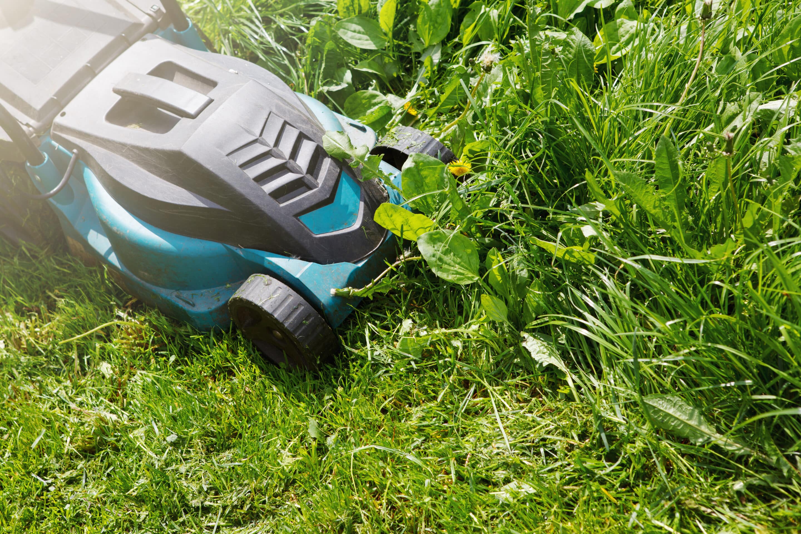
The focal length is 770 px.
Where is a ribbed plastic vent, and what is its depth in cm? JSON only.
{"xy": [282, 160], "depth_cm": 95.4}
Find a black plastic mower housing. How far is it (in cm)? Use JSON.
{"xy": [215, 153], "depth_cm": 94.1}
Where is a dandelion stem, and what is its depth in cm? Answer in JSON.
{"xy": [376, 281], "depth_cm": 98.2}
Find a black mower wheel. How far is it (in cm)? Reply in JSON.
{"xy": [281, 323], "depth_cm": 91.2}
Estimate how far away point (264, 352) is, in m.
1.02
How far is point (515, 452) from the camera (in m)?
0.85
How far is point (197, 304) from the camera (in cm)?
101.0
